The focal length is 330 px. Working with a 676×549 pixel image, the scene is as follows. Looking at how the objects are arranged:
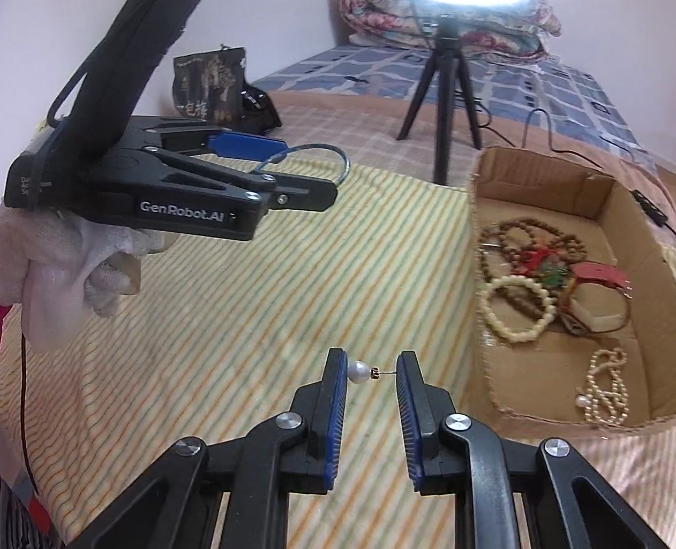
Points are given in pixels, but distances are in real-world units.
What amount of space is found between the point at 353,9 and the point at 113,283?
1.184 m

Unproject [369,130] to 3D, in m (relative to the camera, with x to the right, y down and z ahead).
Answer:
(0.044, -0.211, 0.450)

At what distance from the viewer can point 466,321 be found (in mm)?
231

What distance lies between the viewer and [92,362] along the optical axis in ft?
0.772

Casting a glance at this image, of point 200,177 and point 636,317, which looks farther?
point 636,317

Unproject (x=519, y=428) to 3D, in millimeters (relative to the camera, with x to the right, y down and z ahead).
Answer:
(91, 80, 136)

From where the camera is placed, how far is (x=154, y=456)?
7.18 inches

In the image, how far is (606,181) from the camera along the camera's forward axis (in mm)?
249

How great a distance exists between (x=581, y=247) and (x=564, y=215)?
6.2cm

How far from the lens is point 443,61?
0.288m

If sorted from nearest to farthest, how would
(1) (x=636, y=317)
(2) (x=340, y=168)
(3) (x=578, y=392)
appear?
(3) (x=578, y=392) < (1) (x=636, y=317) < (2) (x=340, y=168)

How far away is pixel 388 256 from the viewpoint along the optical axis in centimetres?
28.1

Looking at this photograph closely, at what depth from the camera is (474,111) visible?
35.7 centimetres

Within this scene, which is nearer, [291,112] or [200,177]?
[200,177]

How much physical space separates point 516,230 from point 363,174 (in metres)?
0.177

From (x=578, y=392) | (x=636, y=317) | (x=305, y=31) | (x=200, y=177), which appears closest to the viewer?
(x=200, y=177)

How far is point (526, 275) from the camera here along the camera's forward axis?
23.7 cm

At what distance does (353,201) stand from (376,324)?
14.7 centimetres

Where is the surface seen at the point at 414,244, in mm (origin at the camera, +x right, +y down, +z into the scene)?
(68, -27, 289)

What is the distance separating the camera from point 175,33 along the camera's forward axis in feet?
0.296

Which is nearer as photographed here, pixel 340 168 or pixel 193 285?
pixel 193 285

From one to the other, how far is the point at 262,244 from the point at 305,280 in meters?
0.065

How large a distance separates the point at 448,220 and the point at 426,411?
258 mm
